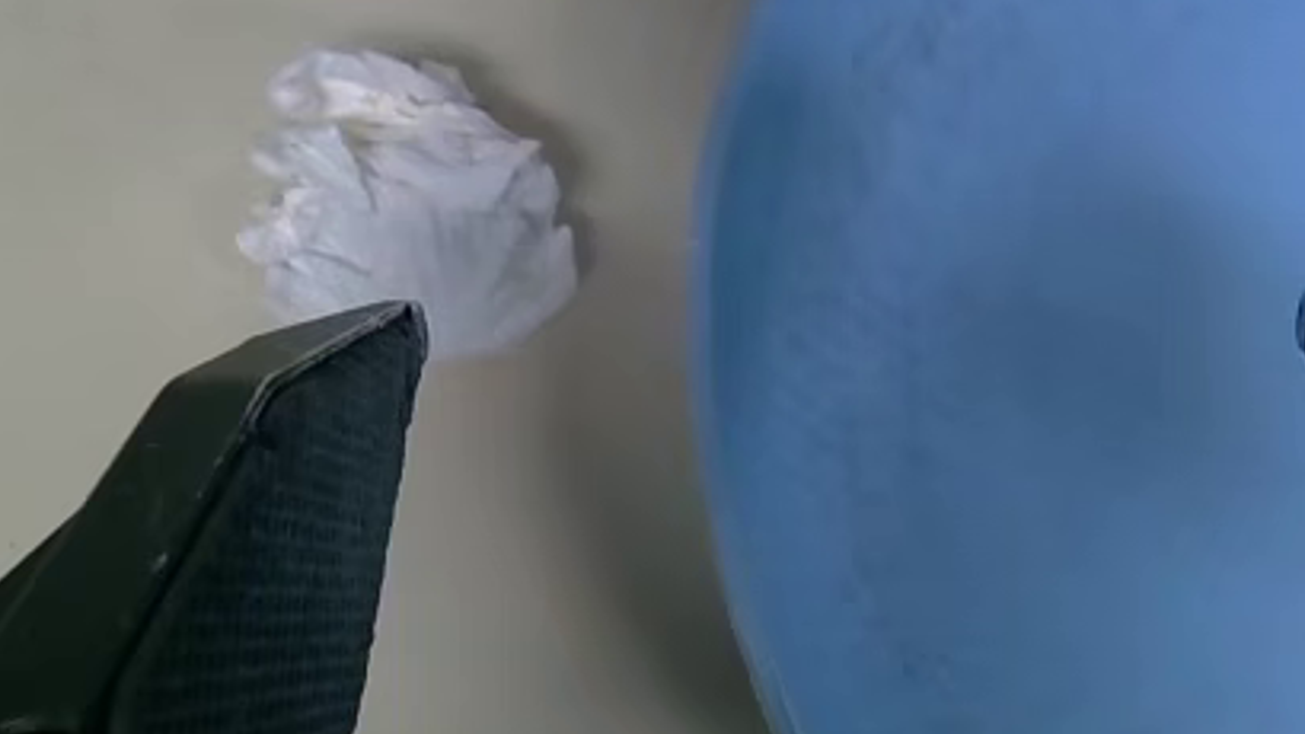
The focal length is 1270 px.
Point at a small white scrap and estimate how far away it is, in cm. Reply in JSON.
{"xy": [413, 199], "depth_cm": 14.4}
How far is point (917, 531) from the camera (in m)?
0.138
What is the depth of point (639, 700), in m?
0.131
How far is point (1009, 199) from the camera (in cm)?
15.4
